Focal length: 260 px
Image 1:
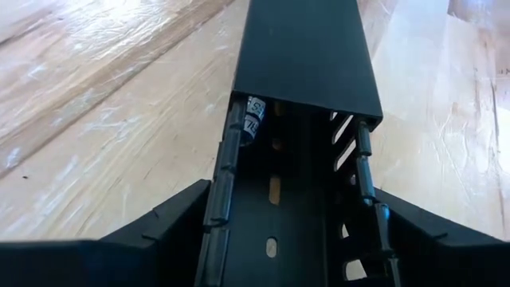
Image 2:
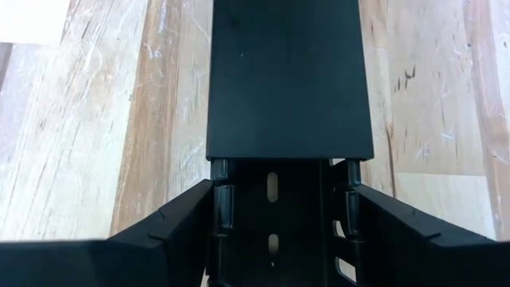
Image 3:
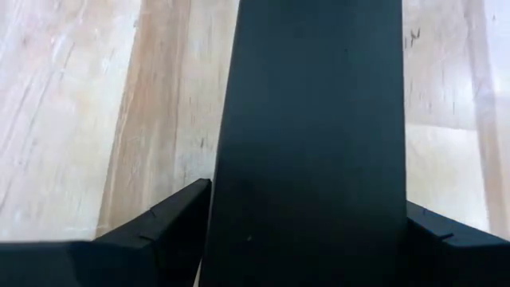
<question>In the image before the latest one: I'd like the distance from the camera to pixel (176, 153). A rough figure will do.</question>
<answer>12 centimeters</answer>
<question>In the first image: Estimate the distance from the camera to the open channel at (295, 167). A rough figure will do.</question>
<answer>11 centimeters</answer>
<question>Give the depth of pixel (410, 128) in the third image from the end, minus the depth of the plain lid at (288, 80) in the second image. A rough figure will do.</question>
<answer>6 centimeters</answer>
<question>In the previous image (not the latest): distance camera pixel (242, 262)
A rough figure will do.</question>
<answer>9 centimeters</answer>
